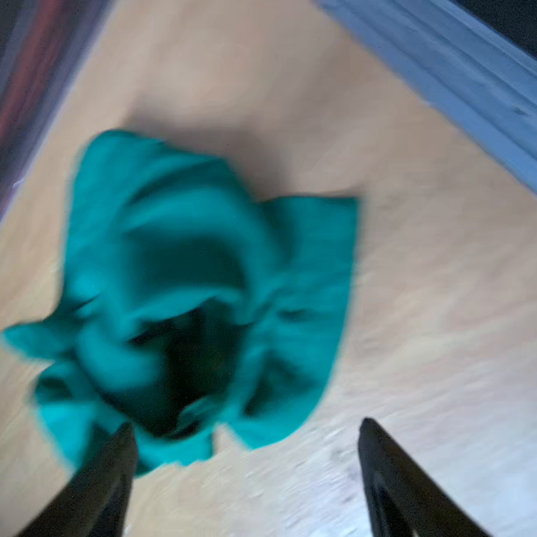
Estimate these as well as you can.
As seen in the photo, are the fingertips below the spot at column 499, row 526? no
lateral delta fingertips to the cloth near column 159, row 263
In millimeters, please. left by 37 millimeters
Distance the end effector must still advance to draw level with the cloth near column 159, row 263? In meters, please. 0.076 meters
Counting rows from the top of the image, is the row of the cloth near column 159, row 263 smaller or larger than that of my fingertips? smaller
